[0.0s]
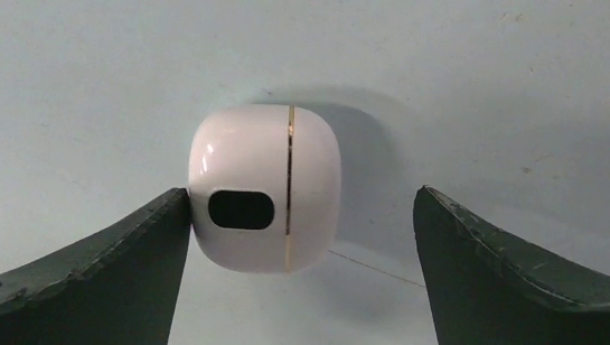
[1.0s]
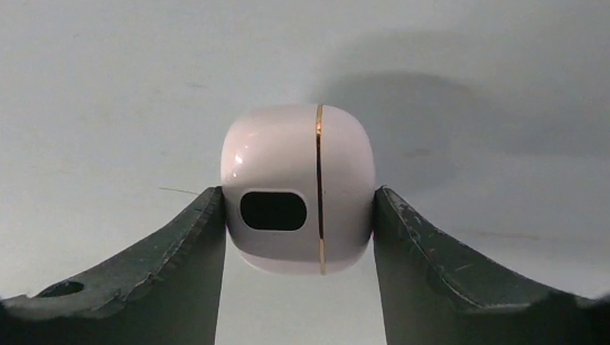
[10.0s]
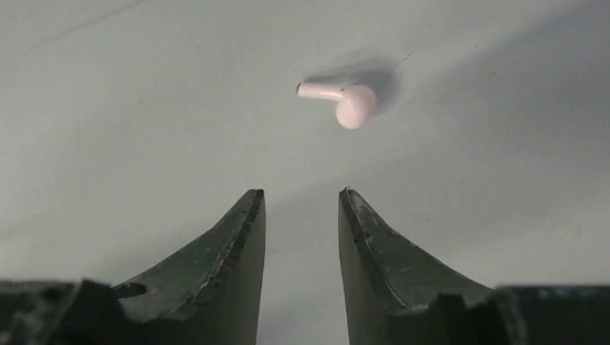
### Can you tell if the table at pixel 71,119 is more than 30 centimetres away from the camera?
no

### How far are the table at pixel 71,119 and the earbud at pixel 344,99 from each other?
11.8 centimetres

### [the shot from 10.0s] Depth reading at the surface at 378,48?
19.2 centimetres

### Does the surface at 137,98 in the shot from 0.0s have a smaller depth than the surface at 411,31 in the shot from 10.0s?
yes

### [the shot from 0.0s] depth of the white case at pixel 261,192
13.4 centimetres

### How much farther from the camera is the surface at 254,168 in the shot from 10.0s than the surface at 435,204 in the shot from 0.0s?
8.6 centimetres

